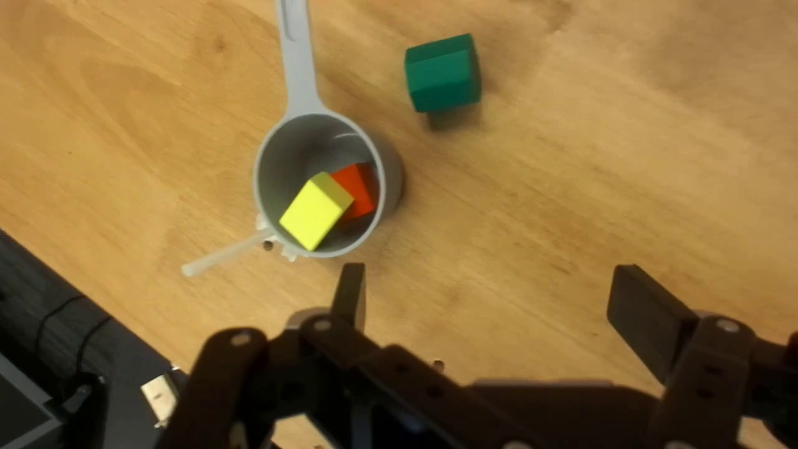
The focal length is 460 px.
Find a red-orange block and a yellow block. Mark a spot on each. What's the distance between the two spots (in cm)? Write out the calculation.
Red-orange block: pixel (356, 178), depth ≈ 29.0 cm
Yellow block: pixel (322, 200), depth ≈ 26.7 cm
Gap across the image ≈ 2.3 cm
Depth gap = 29.0 − 26.7 = 2.3 cm
Total distance = √(gap across the image² + depth gap²) = √(2.3² + 2.3²) = 3.3 cm
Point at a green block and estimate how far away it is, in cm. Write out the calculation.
Position in the image: (441, 64)
Edges: (435, 41), (451, 107)
Apparent span = √((451 − 435)² + (107 − 41)²) = 68 px
Actual span ≈ 3.8 cm
Depth = focal length × actual span ÷ apparent span = 460 × 3.8 ÷ 68 = 25.7 cm
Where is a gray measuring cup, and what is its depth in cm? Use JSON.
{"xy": [317, 142], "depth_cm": 31.7}
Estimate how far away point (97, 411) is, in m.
1.32
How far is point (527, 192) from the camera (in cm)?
29.2
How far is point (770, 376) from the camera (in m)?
0.11
